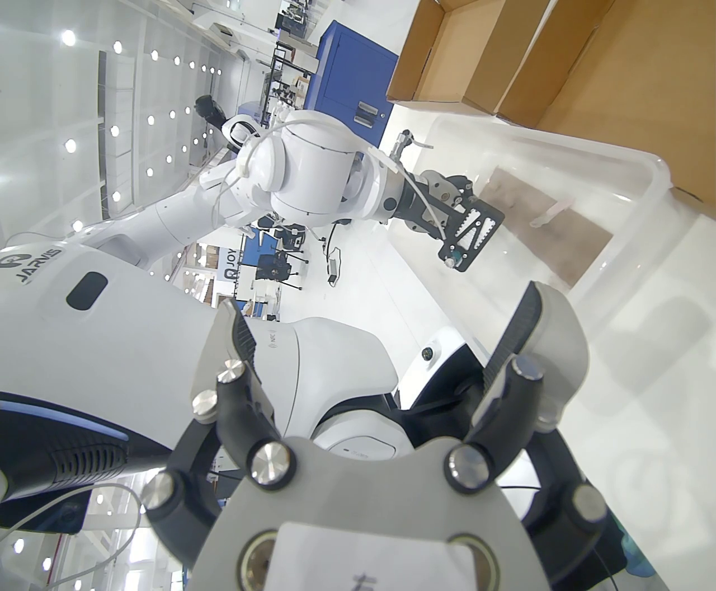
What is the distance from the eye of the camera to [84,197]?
375.4 centimetres

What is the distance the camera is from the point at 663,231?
0.215 m

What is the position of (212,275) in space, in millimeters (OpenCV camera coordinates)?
(-2627, -117, 4451)

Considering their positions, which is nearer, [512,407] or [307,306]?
[512,407]

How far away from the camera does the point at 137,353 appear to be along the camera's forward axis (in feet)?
0.922

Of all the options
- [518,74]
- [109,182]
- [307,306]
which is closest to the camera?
[518,74]

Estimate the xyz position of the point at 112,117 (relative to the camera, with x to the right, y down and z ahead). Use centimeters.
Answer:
(-409.7, -263.4, 384.5)

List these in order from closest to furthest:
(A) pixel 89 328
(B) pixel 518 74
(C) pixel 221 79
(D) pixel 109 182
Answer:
(A) pixel 89 328, (B) pixel 518 74, (D) pixel 109 182, (C) pixel 221 79

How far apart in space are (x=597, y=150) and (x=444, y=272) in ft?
0.871

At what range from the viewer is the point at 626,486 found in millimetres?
207

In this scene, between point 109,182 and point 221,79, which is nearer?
point 109,182

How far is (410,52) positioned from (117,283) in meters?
0.711

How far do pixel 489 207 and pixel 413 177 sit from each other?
0.330 ft

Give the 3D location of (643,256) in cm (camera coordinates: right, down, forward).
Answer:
(24.1, -2.3, 22.5)

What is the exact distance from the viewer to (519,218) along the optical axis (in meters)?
0.338

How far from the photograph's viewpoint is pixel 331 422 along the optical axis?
0.412 m

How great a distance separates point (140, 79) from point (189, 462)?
21.714 feet

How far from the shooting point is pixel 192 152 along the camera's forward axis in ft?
19.241

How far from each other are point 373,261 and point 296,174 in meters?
1.892

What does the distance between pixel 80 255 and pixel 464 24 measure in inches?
29.06

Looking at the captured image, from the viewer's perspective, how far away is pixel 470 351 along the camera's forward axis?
839mm

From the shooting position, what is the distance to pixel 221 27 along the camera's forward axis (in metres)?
5.151

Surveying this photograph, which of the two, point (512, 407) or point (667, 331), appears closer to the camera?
point (512, 407)
